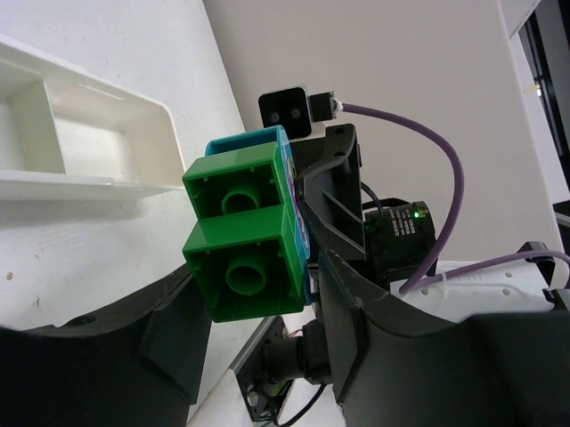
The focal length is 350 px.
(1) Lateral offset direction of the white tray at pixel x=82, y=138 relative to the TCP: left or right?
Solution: For the white tray, it's left.
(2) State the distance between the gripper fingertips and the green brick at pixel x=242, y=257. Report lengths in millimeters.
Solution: About 35 millimeters from the green brick at pixel x=242, y=257.
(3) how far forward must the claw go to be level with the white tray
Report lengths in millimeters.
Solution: Something like 188 millimeters.
